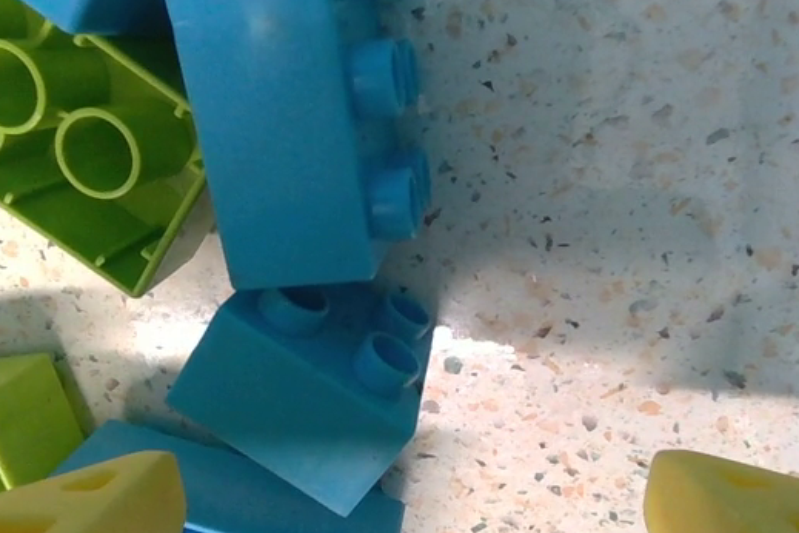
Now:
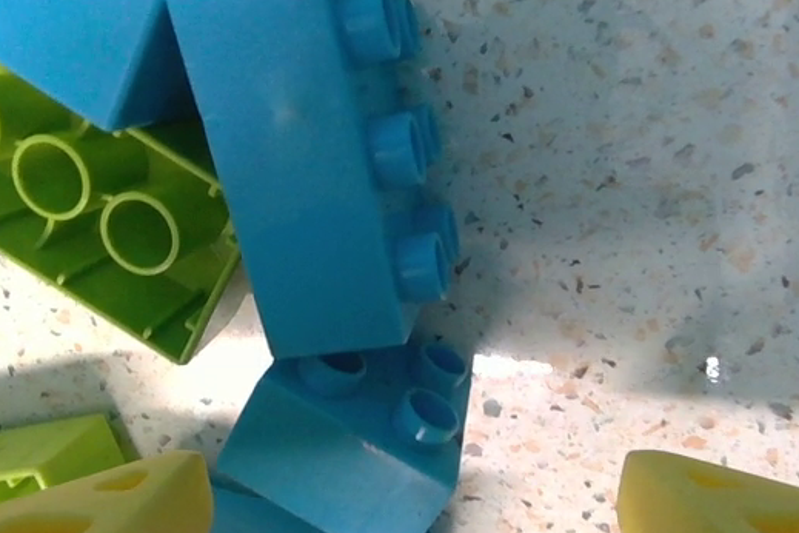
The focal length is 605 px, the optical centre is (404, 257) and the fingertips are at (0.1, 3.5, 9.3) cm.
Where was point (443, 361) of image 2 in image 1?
[407, 311]
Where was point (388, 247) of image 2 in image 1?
[361, 178]
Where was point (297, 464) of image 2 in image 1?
[250, 404]
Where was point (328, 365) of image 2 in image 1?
[290, 301]
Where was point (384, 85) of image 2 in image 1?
[365, 17]
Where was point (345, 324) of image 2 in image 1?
[311, 255]
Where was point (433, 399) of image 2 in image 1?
[396, 344]
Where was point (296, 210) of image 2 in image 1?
[267, 130]
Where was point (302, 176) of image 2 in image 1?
[276, 94]
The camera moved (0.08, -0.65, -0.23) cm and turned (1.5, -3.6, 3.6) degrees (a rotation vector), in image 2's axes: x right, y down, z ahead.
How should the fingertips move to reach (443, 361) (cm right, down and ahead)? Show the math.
Same point in image 1: (407, 311)
Lens distortion: small
Corrected for the turn = (407, 311) rotated by (-1.5, 3.6, -3.6) degrees = (449, 326)
Shift in y = 326 − 361 = -35 px
Pixels from centre = 326 − 257 = 69 px
Depth = (focal length × move down − pixels from centre × move ahead) ÷ shift = (605 × (-0.65) − 69 × (-0.23)) ÷ (-35) = (-393.25 − (-15.87)) ÷ (-35) = -377.38 ÷ (-35) = 10.8 cm
Right of the camera = (x − centre x) × depth ÷ focal length = (443 − 404) × 10.8 ÷ 605 = 0.7 cm
Down from the camera = (y − centre y) × depth ÷ focal length = (361 − 257) × 10.8 ÷ 605 = 1.9 cm
From the fingertips = (right, down, depth) − fingertips = (0.7, 1.9, 10.8) − (0.1, 3.5, 9.3) = (0.6, -1.6, 1.5) cm
Would the fingertips close on that exact spot? no
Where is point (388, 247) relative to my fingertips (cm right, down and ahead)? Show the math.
Same point in image 1: (361, 178)
Lens distortion: small
Corrected for the turn = (361, 178) rotated by (-1.5, 3.6, -3.6) degrees = (395, 196)
Shift in y = 196 − 247 = -51 px
Pixels from centre = 196 − 257 = -61 px
Depth = (focal length × move down − pixels from centre × move ahead) ÷ shift = (605 × (-0.65) − (-61) × (-0.23)) ÷ (-51) = (-393.25 − 14.03) ÷ (-51) = -407.28 ÷ (-51) = 8.0 cm
Right of the camera = (x − centre x) × depth ÷ focal length = (388 − 404) × 8.0 ÷ 605 = -0.2 cm
Down from the camera = (y − centre y) × depth ÷ focal length = (247 − 257) × 8.0 ÷ 605 = -0.1 cm
From the fingertips = (right, down, depth) − fingertips = (-0.2, -0.1, 8.0) − (0.1, 3.5, 9.3) = (-0.3, -3.6, -1.3) cm
Would the fingertips close on that exact spot? no
